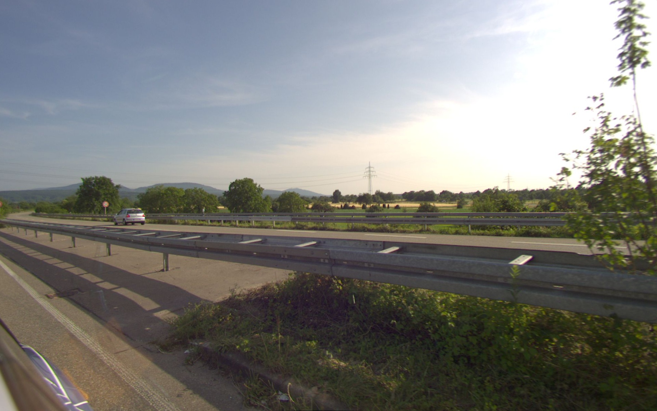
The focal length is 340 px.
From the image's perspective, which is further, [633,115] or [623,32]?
[633,115]

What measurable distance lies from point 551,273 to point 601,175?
768mm

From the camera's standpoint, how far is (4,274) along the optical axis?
28.8ft

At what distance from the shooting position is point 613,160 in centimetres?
244

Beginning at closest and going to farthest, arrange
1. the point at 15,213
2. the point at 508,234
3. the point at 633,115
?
the point at 633,115 < the point at 508,234 < the point at 15,213

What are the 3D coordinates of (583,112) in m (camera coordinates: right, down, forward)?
(1.63, -0.56, 2.15)

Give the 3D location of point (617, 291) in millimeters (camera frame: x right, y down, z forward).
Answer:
(1951, 565, 2268)

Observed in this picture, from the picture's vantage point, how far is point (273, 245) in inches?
454

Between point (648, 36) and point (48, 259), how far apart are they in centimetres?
1421

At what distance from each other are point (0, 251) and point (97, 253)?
672 cm

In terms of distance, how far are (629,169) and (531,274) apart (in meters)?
0.92

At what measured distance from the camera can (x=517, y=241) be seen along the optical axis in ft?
40.3

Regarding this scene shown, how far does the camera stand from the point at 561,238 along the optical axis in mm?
13241

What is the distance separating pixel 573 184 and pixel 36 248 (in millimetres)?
18224

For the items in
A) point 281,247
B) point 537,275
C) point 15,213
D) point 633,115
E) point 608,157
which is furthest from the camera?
point 15,213

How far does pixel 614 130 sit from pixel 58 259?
13609 millimetres

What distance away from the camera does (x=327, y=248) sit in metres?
10.4

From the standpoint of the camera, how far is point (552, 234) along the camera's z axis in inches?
550

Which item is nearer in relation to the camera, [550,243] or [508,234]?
[550,243]

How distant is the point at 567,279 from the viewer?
2362mm

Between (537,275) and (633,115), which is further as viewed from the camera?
(537,275)

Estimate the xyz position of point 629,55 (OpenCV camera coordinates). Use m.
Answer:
(1.73, -0.82, 1.93)

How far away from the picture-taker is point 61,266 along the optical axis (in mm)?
9387
